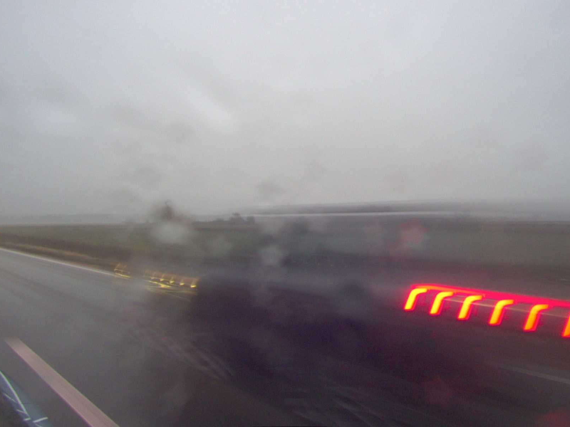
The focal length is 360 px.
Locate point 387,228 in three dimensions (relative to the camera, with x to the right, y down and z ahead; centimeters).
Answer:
(64, 9, 219)

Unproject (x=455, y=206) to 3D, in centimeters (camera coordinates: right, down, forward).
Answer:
(101, -4, 208)

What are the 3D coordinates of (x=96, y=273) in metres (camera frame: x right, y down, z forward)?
(-5.81, 1.82, 11.14)

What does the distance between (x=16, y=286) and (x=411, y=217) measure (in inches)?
389

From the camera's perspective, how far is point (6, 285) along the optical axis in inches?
346

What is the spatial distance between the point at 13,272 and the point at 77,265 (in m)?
2.43

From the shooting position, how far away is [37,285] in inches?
343

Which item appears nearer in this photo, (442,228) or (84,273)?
(442,228)

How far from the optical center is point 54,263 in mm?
14380

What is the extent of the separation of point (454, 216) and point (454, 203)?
0.40 feet

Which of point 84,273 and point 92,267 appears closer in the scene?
point 84,273

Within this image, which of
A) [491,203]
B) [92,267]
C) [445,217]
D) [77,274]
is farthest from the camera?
[92,267]

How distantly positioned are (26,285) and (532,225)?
33.5ft

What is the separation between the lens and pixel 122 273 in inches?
470

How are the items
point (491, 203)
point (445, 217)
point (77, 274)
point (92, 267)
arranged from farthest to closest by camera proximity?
1. point (92, 267)
2. point (77, 274)
3. point (445, 217)
4. point (491, 203)

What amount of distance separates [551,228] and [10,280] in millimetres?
11805

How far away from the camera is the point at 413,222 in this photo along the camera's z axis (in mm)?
2134

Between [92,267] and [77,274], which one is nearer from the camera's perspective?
[77,274]

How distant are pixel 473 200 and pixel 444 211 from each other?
248 millimetres

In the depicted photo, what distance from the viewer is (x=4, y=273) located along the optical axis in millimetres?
11202

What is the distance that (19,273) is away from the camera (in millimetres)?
10882

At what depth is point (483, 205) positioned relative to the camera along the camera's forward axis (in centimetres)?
197

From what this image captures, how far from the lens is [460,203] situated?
2.07m
